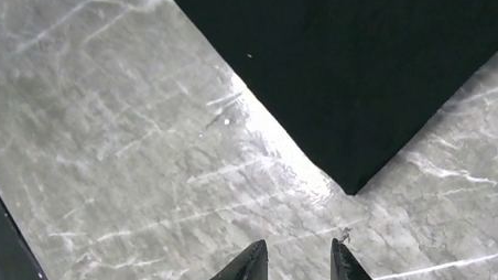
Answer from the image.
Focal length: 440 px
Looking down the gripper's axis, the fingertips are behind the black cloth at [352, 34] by 7.4 inches.
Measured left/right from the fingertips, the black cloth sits 1.2 inches right.
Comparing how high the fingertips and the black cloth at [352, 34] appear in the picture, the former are lower.
